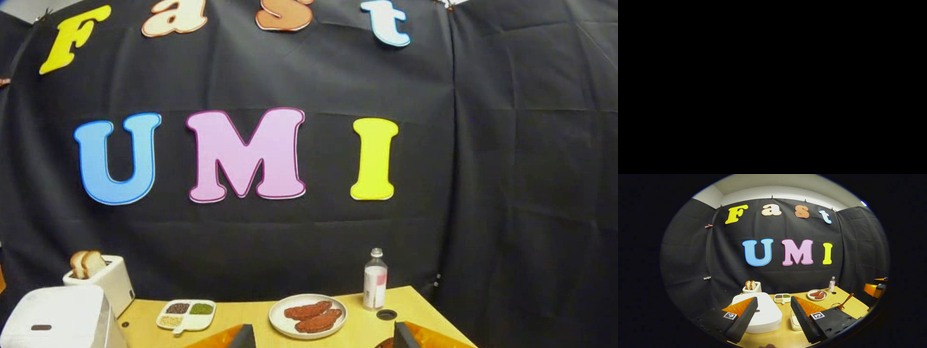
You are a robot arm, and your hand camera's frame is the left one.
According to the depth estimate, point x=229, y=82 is 32.5 inches from the camera.
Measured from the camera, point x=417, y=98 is 40.4 inches away.
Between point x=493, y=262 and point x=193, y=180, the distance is 42.3 inches.
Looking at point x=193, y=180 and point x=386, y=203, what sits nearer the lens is point x=193, y=180.
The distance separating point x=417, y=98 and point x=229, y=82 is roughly 28.2 inches.
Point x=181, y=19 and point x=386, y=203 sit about 42.2 inches from each other.
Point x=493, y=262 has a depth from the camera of 31.0 inches.
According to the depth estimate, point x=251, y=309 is 27.0 inches from the camera.
